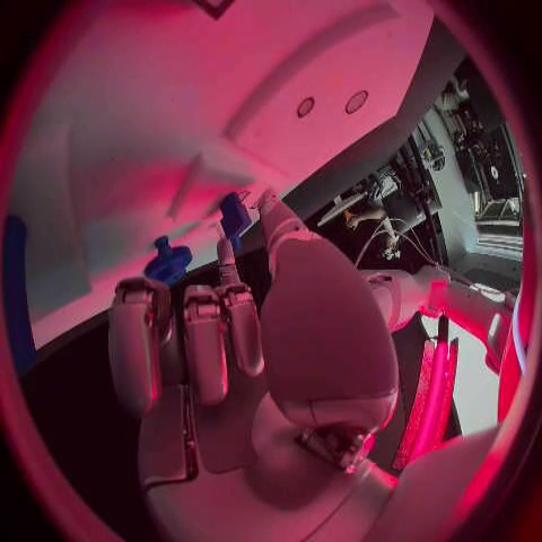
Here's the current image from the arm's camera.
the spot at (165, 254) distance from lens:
118 millimetres
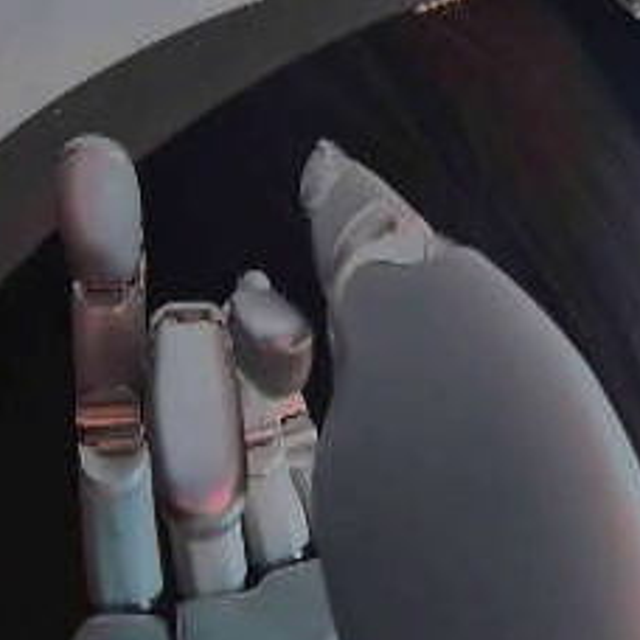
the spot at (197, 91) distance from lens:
290 millimetres
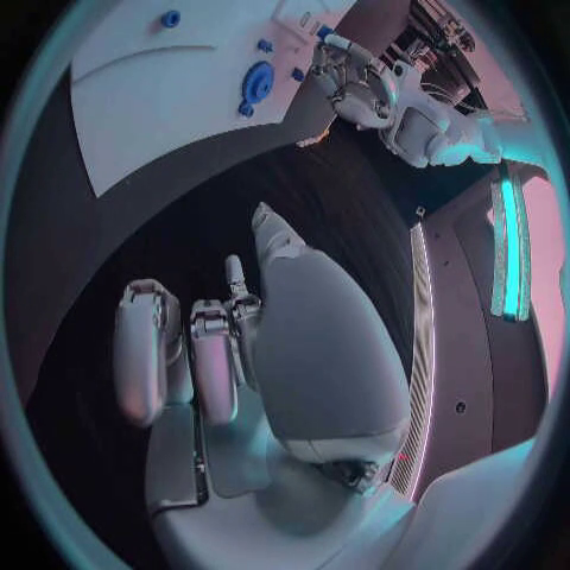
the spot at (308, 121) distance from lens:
432 millimetres
